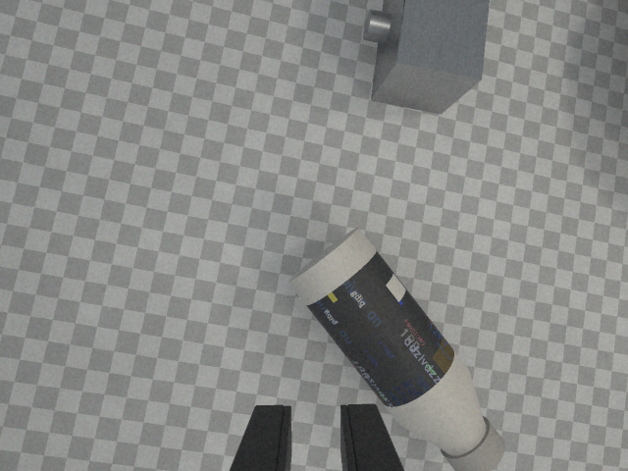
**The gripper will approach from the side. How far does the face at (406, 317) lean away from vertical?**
64°

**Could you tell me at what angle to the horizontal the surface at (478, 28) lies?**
0°

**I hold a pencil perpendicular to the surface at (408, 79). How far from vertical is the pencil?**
90°

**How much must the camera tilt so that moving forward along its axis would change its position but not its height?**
81°

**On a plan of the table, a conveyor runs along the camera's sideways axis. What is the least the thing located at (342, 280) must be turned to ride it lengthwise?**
52°

